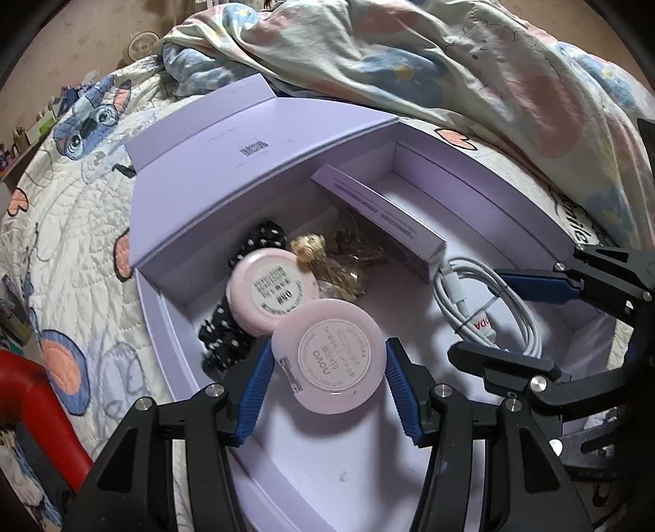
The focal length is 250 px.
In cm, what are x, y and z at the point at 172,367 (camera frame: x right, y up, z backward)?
(-7.2, -4.3, -9.7)

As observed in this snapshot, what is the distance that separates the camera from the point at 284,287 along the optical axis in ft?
0.423

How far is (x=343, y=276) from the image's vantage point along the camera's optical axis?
5.72 inches

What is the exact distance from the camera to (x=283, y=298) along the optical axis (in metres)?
0.126

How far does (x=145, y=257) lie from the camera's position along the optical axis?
0.119 metres

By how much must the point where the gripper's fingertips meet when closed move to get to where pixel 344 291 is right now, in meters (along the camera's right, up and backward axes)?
(0.011, 0.026, -0.017)

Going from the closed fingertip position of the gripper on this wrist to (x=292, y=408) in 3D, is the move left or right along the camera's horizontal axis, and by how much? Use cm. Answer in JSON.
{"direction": "left", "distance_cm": 1.8}

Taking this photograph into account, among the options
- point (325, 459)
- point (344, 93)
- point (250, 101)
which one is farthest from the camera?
point (344, 93)

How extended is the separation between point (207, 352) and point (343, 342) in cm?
7.8

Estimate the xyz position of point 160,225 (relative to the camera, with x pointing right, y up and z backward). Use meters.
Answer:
(-0.105, 0.033, -0.131)

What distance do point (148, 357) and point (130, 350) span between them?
18 millimetres

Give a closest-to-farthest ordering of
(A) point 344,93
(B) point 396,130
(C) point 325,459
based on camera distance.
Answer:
(C) point 325,459 → (B) point 396,130 → (A) point 344,93

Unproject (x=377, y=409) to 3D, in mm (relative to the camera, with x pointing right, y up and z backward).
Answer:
(28, -72, -121)

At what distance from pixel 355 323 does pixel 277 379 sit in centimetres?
5.8

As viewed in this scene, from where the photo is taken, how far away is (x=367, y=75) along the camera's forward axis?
0.278m

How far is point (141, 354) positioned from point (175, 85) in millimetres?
633

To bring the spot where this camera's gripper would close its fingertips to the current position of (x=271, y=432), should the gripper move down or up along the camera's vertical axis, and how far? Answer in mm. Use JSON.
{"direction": "down", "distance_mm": 51}

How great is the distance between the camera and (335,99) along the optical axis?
32.8 centimetres

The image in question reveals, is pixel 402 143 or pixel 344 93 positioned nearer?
pixel 402 143

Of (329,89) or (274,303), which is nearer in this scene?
(274,303)

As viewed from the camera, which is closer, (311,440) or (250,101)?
(311,440)

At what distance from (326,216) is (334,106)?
12.2 cm

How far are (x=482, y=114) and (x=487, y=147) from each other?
5.0 centimetres

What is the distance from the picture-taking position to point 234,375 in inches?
3.39

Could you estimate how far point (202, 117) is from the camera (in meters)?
0.258

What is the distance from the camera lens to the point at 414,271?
0.151 m

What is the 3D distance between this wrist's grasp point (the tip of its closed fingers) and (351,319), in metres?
0.023
